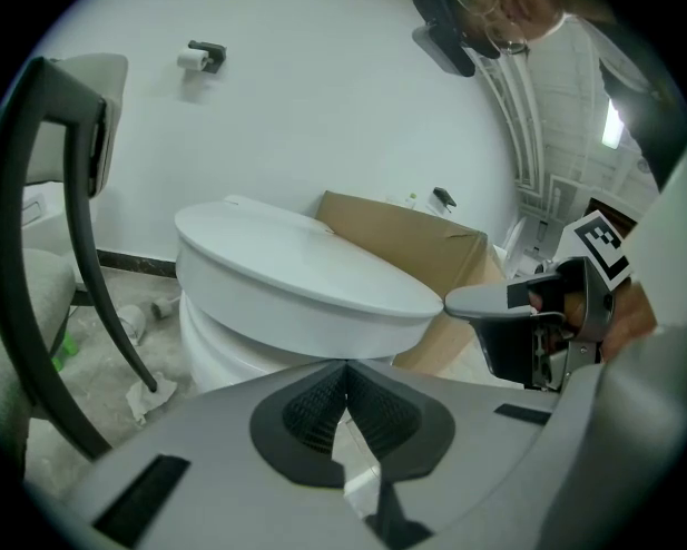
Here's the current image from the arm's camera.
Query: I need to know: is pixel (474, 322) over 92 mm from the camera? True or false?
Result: true
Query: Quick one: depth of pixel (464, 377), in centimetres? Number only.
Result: 91.0
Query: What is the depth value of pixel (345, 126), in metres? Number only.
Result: 0.705
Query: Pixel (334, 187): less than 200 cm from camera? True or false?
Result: true
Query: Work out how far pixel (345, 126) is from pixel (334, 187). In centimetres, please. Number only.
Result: 33.6
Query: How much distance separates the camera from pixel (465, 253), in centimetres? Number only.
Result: 27.4
